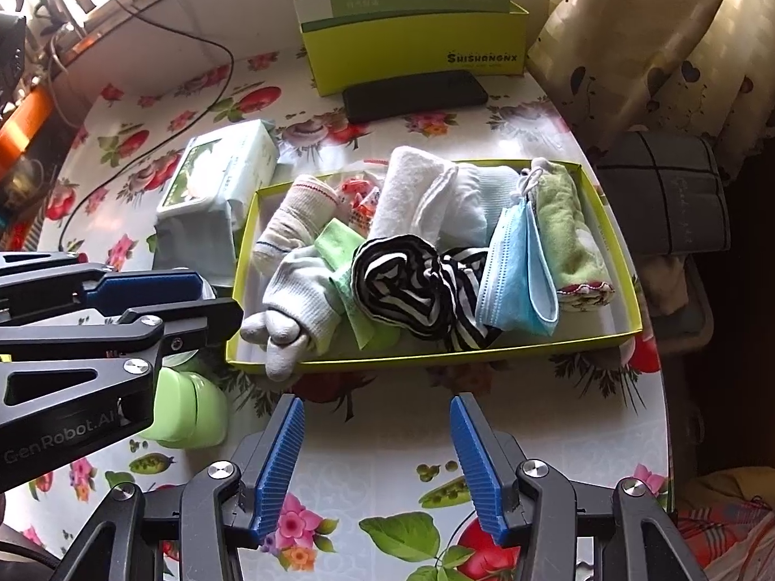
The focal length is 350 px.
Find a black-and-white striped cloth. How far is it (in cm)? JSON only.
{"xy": [418, 288], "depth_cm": 20.1}
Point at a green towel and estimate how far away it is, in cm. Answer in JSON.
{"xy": [574, 258], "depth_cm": 20.1}
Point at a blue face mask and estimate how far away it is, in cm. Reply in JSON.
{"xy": [518, 298], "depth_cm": 19.1}
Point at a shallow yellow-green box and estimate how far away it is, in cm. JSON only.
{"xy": [483, 43], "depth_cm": 31.9}
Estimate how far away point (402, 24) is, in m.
0.295
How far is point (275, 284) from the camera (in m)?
0.218
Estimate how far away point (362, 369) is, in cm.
21.5
